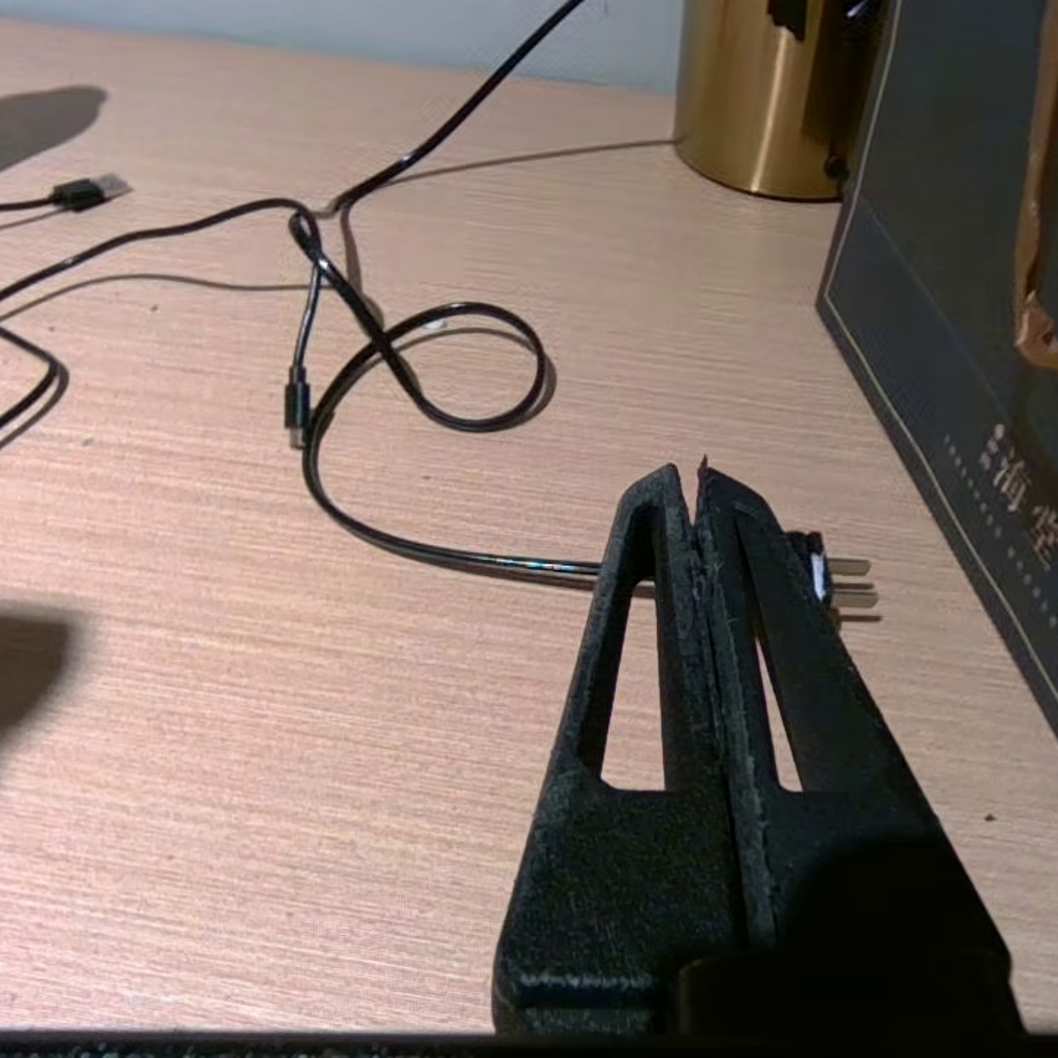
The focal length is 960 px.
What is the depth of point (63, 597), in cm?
28.2
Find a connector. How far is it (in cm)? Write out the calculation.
Position in the image: (81, 196)
Edge pixels: (52, 201), (130, 185)
Apparent size = sqrt((130 - 52)^2 + (201 - 185)^2) = 80 px
Actual size ≈ 3.5 cm
Depth = focal length * actual size / apparent size = 960 * 3.5 / 80 = 42.0 cm
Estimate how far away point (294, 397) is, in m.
0.333
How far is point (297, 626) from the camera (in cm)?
28.0
